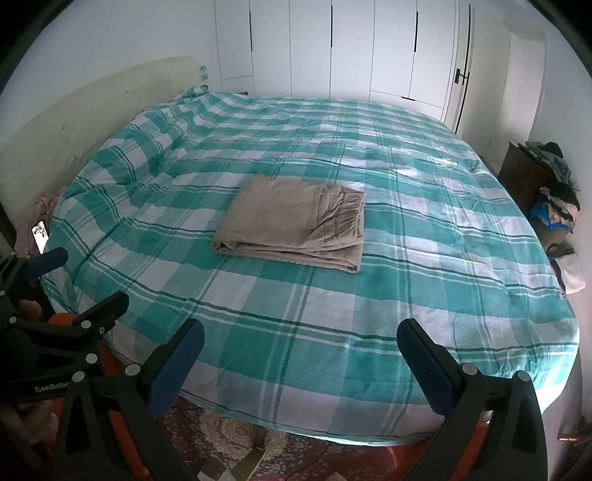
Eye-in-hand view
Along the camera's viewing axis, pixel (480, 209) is 19.9 in out.
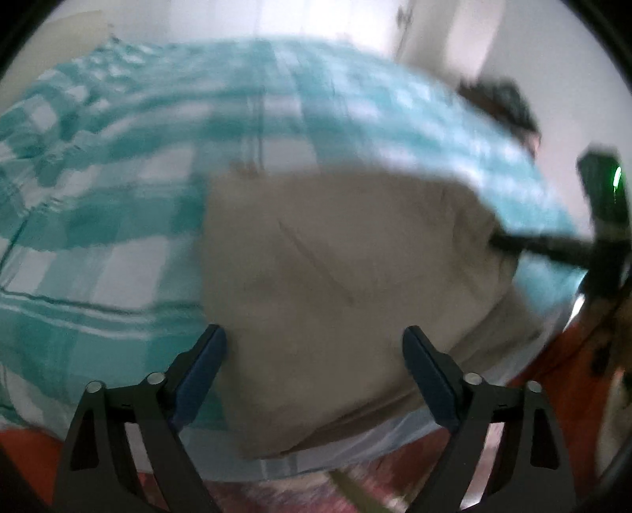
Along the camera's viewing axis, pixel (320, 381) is 5.1 in out.
